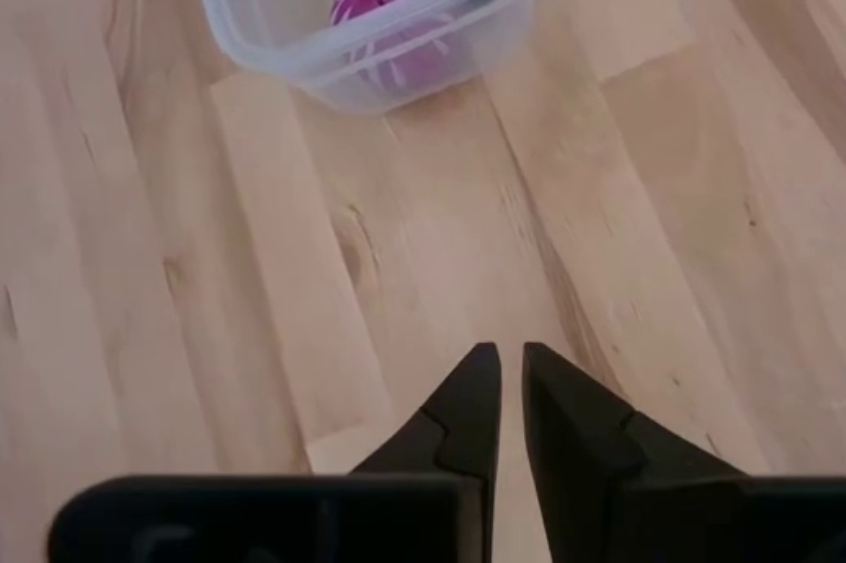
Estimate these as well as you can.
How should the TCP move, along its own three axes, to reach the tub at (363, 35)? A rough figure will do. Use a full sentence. The displacement from the fingertips to the tub in the end-effector frame is 5 centimetres left, 7 centimetres up and 9 centimetres forward.
